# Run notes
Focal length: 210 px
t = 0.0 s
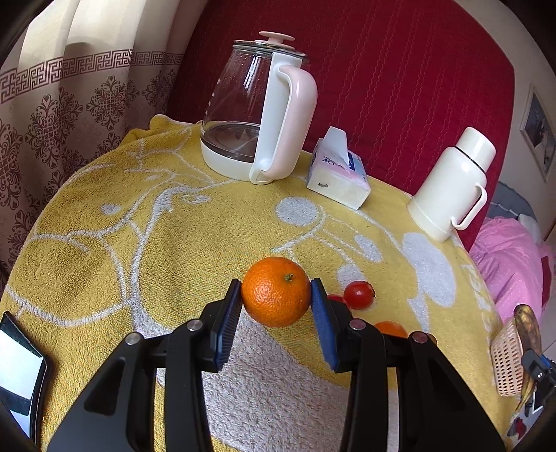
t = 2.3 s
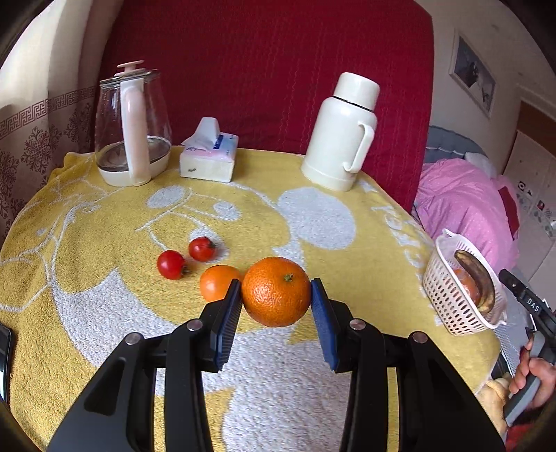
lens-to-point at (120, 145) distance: 25.2 centimetres.
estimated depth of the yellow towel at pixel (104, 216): 22.3 centimetres.
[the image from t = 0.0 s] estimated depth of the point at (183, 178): 24.3 centimetres.
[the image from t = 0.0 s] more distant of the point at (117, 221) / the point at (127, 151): The point at (127, 151).
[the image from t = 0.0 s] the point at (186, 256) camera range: 17.0 centimetres.
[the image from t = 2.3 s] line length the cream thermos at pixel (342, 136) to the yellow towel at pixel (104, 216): 41.8 centimetres.
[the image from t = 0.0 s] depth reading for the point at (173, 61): 55.4 centimetres.
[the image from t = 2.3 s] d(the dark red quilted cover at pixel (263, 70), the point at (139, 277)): 86.6 centimetres.
